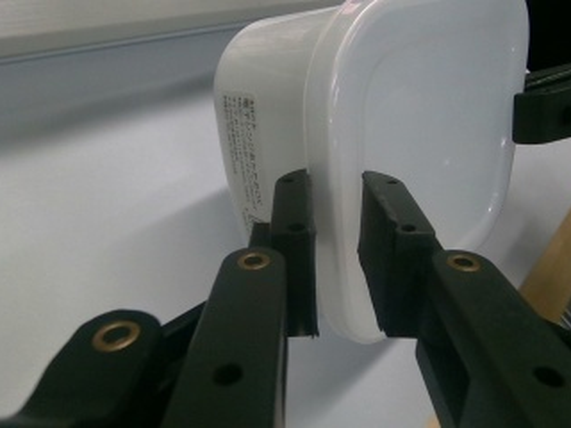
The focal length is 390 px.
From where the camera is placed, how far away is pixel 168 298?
15.8 centimetres

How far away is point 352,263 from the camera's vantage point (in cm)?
12.3

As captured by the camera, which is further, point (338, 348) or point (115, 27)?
point (115, 27)

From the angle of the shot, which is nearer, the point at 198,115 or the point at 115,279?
the point at 115,279

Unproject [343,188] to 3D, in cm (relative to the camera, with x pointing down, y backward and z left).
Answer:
(-0.7, -11.1, -1.7)

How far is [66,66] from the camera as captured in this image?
0.19 m

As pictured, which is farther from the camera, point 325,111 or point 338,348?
point 338,348

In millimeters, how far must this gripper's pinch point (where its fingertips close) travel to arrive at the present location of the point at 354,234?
11

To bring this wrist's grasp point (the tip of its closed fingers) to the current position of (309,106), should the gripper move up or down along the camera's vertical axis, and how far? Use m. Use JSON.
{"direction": "up", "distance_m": 0.032}

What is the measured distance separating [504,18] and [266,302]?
0.509 ft

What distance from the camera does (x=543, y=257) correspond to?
0.28 metres

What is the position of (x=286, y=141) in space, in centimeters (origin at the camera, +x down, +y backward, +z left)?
(-2.3, -12.6, -0.1)

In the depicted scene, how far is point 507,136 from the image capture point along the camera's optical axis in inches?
6.85

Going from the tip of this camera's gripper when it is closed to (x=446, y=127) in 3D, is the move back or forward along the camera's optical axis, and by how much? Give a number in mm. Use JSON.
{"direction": "forward", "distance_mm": 50}

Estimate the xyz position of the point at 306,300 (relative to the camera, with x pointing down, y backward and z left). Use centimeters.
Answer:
(1.9, -8.3, -0.5)

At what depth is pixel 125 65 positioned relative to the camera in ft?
0.68

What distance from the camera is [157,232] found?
0.17 m

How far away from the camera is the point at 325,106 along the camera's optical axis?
0.338 feet

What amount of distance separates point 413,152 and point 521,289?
0.531 feet

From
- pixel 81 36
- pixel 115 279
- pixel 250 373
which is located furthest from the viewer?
pixel 81 36

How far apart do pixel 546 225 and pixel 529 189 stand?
0.03m

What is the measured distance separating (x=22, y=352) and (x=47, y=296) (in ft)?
0.06

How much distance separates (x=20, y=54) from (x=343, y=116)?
0.521ft

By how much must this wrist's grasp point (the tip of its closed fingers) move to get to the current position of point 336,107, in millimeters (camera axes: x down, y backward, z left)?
(-30, 8, 4)

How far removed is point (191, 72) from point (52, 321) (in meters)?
0.15

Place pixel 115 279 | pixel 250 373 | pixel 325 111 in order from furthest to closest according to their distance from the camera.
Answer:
pixel 115 279 > pixel 325 111 > pixel 250 373

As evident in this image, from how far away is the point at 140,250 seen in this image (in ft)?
0.53
